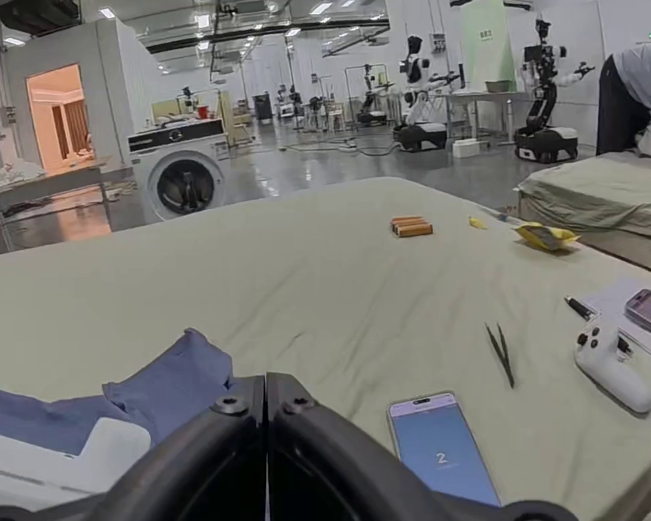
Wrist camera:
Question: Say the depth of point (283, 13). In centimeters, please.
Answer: 770.1 centimeters

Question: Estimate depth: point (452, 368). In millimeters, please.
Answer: 417 millimeters

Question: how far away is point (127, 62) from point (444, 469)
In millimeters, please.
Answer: 7612 millimeters

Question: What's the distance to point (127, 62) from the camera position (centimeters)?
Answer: 572.5 centimeters

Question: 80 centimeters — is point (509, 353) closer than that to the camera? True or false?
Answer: true

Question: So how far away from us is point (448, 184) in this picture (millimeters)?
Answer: 3334 millimeters

